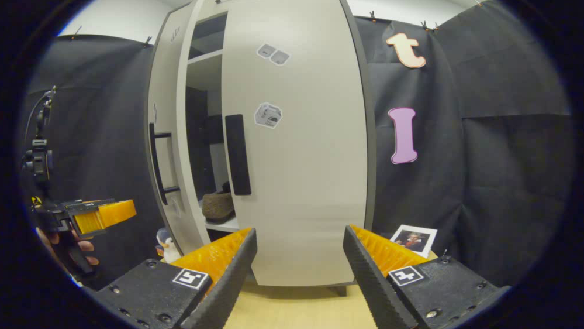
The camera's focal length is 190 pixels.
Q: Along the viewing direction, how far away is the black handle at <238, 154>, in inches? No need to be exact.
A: 12
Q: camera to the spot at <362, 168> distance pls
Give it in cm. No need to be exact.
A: 31
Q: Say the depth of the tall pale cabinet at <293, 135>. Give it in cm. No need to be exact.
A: 31
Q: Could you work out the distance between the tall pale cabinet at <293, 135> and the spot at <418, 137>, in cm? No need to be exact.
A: 75
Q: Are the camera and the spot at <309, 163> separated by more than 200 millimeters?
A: yes
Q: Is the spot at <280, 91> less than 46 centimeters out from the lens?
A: yes
